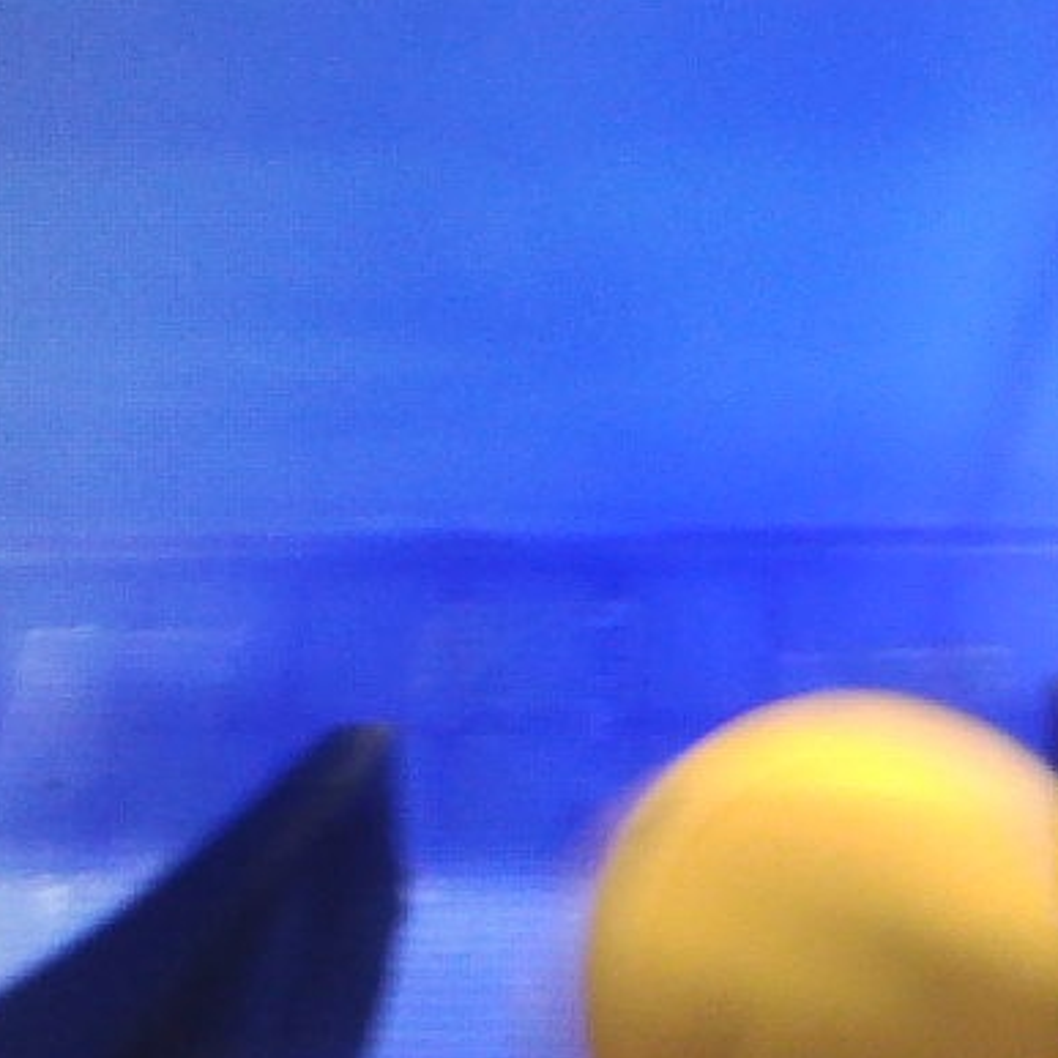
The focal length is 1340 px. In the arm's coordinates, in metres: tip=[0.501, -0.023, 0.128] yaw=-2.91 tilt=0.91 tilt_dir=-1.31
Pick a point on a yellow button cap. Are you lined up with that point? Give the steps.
Yellow button cap: at (857, 911)
Going straight down, the gripper lands at: (731, 811)
Offset right in the image ~ 0.009 m
Offset up in the image ~ -0.013 m
Image right, in the arm's axes = (cos(yaw), sin(yaw)) = (cos(-2.91), sin(-2.91)) = (-0.973, -0.230)
Image up, in the arm's axes = (-sin(yaw), cos(yaw)) = (0.230, -0.973)
Move = offset right * image right + offset up * image up = 0.009 * (-0.973, -0.230) + (-0.013) * (0.230, -0.973) = (-0.012, 0.011) m
Target = tip + move = (0.501, -0.023) + (-0.012, 0.011) = (0.489, -0.012) m
Distance to move = sqrt((-0.012)**2 + 0.011**2) = 0.016 m
Lined up (within 0.02 m)? 0.016 < 0.02, so yes
